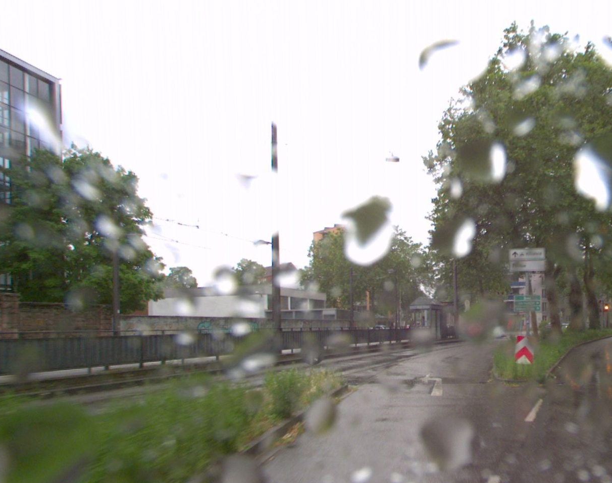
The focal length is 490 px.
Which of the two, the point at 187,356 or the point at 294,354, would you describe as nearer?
the point at 187,356

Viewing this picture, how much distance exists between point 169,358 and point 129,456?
10881mm

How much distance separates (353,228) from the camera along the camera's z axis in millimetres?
69747

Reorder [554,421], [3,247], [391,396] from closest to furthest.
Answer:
[391,396]
[554,421]
[3,247]

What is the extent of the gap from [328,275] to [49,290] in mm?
42287

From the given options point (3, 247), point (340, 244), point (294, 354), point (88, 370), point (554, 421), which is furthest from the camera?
point (340, 244)

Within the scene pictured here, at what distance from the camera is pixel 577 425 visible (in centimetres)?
1099

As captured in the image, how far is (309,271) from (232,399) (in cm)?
7160

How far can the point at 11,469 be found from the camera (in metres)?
4.34

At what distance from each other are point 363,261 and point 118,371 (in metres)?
52.0

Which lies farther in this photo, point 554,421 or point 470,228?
point 470,228

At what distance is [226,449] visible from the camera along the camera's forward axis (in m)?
5.35

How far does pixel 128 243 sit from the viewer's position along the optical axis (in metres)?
33.0

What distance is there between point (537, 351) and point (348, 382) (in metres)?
5.28

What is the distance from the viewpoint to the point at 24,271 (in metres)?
31.7

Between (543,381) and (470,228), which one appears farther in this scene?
(470,228)

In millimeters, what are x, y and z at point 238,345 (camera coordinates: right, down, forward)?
(-2097, 3516, 17478)

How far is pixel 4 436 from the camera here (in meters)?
5.08

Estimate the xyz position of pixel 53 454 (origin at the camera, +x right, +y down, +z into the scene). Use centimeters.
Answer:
(-201, 178, 456)

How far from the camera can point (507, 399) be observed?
39.5 feet

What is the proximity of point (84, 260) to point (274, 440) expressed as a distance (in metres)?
27.8

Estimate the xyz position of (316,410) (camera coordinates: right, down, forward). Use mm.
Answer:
(181, 2553, 7515)

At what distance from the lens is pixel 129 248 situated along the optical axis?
33.1 meters
